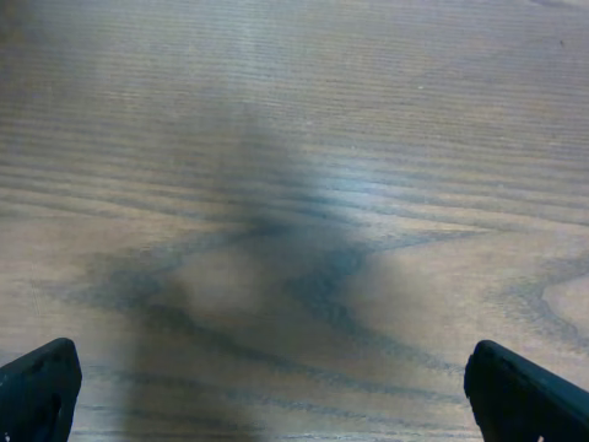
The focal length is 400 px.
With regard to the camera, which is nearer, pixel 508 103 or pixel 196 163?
pixel 196 163

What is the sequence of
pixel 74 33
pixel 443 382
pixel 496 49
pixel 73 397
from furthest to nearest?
pixel 496 49 > pixel 74 33 > pixel 443 382 > pixel 73 397

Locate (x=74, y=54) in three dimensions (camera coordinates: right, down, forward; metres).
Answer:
(-0.138, -0.104, 0.240)

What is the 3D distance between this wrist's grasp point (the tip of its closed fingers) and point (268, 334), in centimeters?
9.8

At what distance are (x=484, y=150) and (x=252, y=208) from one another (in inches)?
5.69

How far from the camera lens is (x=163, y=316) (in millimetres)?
187

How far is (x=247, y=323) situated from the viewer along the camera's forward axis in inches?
7.52

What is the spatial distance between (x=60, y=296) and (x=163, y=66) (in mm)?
148

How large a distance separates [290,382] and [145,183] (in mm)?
127

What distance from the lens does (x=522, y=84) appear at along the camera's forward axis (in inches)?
10.62

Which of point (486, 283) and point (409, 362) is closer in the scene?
point (409, 362)

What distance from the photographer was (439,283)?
0.690 ft

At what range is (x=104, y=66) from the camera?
0.239 m

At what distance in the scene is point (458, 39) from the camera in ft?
0.918

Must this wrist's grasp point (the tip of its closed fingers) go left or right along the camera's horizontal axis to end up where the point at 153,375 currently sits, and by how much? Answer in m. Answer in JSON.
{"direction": "left", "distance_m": 0.057}

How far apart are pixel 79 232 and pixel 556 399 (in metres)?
0.203

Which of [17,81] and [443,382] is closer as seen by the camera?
[443,382]

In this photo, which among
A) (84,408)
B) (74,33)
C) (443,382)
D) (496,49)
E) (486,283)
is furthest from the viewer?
(496,49)

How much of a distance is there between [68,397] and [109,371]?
3.76 inches

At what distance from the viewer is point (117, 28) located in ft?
0.824

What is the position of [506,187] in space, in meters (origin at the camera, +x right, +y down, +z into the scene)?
(0.122, -0.019, 0.237)

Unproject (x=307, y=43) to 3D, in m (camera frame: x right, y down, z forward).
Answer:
(0.008, -0.117, 0.263)

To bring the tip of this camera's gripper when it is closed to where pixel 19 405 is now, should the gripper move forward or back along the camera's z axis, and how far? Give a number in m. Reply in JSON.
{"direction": "back", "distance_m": 0.022}

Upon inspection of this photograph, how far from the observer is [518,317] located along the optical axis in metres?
0.208

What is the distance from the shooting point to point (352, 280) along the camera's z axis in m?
0.205

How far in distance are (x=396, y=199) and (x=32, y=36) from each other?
9.75 inches

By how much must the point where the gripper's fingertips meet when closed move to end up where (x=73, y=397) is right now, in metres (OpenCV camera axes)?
(-0.047, 0.009, -0.003)
